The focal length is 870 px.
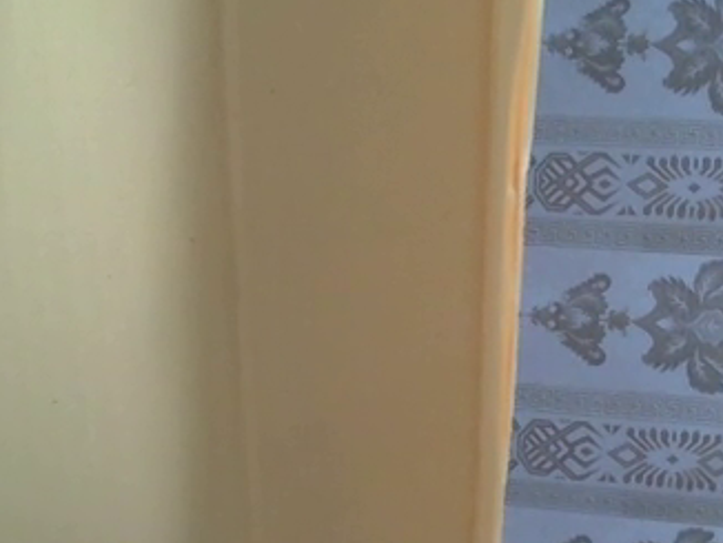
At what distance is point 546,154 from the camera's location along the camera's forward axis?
453 millimetres

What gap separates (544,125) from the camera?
1.489 ft

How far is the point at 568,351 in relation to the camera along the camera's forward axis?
0.450 m

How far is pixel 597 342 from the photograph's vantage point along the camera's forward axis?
44.5cm

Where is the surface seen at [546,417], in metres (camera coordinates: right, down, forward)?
(0.099, 0.078, 0.453)

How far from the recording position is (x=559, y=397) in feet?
1.481

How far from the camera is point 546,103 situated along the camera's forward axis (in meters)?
0.453

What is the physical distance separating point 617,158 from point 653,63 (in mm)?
51

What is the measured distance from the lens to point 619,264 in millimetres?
442

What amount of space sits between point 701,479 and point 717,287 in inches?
3.99

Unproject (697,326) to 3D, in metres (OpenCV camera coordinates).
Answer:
(0.173, 0.028, 0.430)

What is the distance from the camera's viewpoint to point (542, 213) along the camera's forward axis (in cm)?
45.4

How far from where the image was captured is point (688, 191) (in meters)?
0.432

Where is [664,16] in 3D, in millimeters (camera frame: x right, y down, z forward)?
(154, -129, 435)
